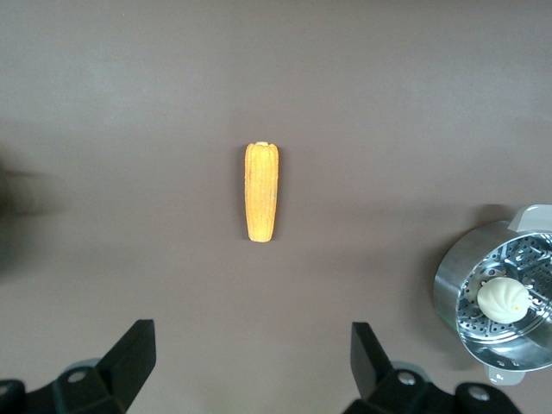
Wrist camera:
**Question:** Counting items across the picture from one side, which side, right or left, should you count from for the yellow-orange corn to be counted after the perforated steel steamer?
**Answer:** right

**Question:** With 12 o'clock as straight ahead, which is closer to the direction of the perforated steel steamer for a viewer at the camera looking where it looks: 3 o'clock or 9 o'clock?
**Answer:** 3 o'clock

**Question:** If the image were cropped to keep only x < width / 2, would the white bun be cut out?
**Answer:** yes

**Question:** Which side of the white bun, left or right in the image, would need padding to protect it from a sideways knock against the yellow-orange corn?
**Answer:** left

